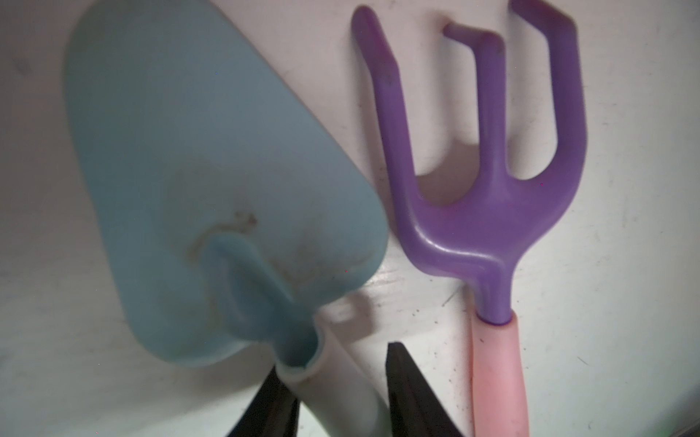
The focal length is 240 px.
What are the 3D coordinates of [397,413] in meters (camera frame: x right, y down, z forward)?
(0.016, 0.056, 0.073)

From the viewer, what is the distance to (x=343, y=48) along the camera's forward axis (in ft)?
0.241

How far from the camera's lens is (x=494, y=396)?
11.8 cm

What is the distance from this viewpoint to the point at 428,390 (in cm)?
6.9

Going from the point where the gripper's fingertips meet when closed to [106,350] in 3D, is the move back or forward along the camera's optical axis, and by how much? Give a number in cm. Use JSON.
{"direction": "back", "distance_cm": 2.0}

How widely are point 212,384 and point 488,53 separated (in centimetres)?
13.6

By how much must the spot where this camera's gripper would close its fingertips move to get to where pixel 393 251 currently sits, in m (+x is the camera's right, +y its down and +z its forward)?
(0.019, -0.036, 0.004)

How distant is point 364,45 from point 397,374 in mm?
94

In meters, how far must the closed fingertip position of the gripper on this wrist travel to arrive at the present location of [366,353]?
0.016

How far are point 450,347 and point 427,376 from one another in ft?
0.059

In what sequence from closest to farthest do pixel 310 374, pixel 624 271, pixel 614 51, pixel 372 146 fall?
pixel 310 374 → pixel 372 146 → pixel 614 51 → pixel 624 271

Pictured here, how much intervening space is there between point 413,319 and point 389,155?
7.3 centimetres

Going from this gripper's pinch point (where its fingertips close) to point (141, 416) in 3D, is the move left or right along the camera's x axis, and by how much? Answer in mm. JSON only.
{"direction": "left", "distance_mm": 70}

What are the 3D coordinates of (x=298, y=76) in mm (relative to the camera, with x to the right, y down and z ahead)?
(-14, -38, 72)

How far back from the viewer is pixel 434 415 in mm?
61

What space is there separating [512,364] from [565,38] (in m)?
0.119

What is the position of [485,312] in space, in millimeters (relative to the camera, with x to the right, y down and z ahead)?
(59, 39, 104)

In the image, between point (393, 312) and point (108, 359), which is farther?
point (393, 312)

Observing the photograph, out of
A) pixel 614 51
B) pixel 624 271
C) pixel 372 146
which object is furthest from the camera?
pixel 624 271

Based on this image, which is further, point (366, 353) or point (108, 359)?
point (366, 353)

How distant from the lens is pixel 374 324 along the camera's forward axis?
0.105 meters

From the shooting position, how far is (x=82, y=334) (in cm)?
7.2

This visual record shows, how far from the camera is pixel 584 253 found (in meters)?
0.132

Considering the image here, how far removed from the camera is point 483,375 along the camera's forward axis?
11.7 cm

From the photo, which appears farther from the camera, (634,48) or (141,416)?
(634,48)

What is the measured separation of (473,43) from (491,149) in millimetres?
30

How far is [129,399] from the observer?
8.1cm
